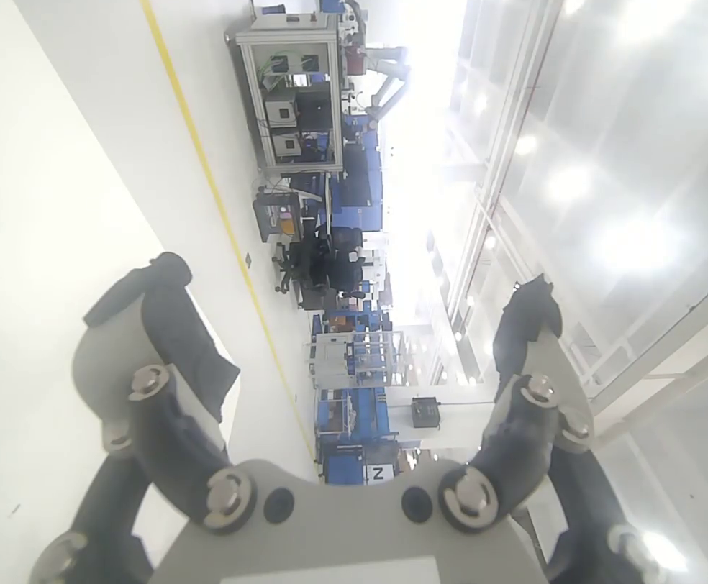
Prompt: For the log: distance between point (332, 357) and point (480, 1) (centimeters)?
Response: 657.9 cm

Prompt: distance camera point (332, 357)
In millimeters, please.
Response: 6354 mm

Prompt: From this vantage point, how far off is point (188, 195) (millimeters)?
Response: 2004 mm

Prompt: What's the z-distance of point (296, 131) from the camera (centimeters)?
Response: 320.5 cm

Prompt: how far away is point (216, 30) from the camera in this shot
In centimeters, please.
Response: 236.4 cm

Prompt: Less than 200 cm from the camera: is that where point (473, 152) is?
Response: no

